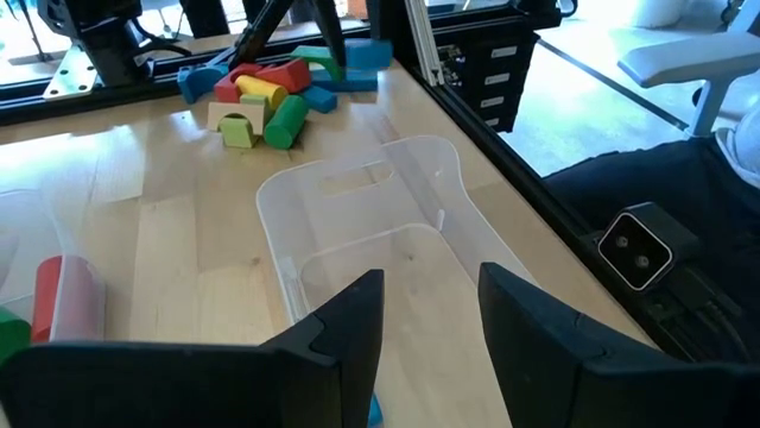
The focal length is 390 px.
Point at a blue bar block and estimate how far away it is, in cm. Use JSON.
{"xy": [321, 99], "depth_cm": 44.7}
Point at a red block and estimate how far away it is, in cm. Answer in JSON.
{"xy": [291, 76], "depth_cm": 44.2}
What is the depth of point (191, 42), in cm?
59.9
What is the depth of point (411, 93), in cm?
48.0
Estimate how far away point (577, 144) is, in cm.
161.6
